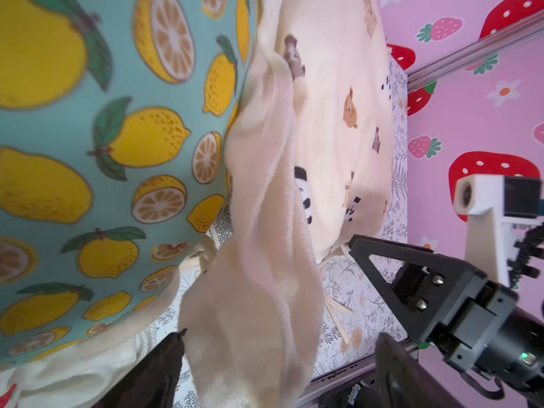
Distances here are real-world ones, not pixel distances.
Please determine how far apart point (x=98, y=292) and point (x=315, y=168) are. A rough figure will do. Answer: Looks like 15 cm.
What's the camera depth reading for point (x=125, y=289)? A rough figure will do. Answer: Approximately 11 cm.
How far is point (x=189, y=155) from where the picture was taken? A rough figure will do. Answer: Its depth is about 9 cm.
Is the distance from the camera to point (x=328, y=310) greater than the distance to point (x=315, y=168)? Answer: Yes
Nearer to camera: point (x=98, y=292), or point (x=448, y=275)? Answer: Point (x=98, y=292) sits closer.
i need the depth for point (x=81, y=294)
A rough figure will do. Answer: The camera is 10 cm from point (x=81, y=294).
